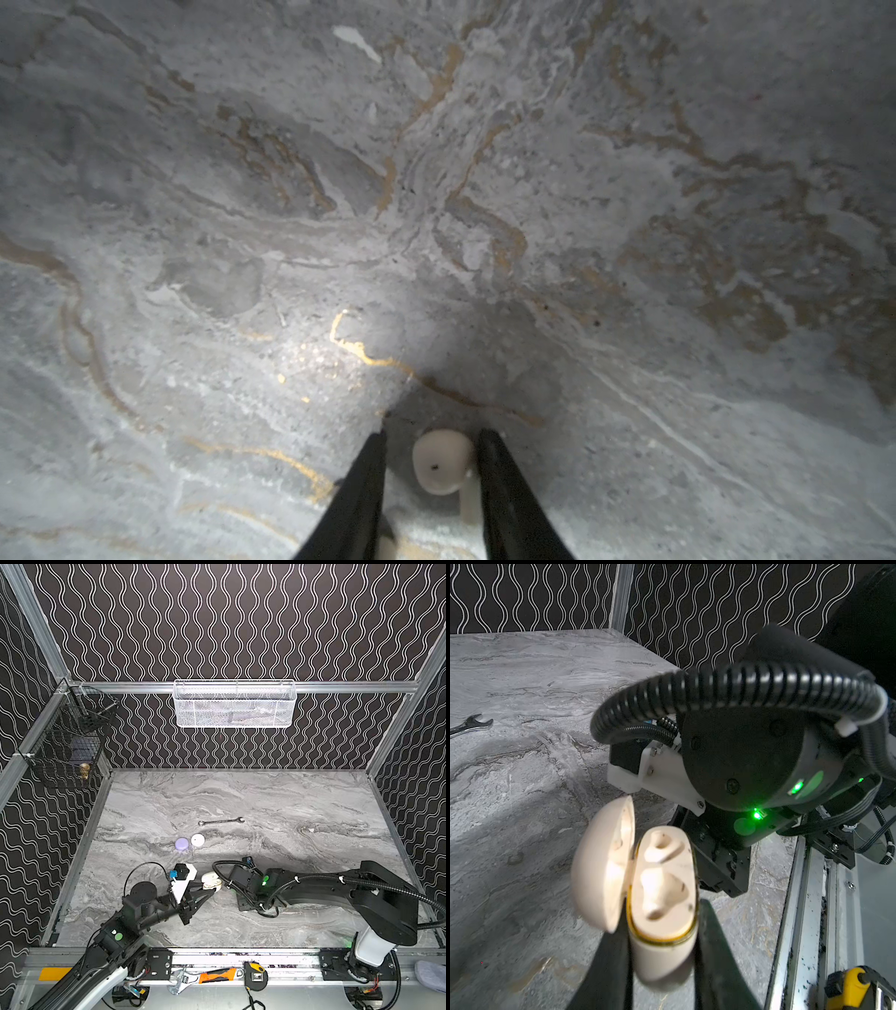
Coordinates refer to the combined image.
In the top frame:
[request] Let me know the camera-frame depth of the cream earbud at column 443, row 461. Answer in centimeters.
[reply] 9.3 centimeters, roughly.
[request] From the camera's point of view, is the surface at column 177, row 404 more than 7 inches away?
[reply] No
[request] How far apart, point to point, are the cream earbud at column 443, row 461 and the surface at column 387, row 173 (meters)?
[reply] ~0.080 meters
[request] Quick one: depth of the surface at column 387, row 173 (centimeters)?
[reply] 8.8 centimeters or so.
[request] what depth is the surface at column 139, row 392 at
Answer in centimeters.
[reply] 10.2 centimeters.
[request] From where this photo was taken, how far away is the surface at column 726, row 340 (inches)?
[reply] It's 3.5 inches away.
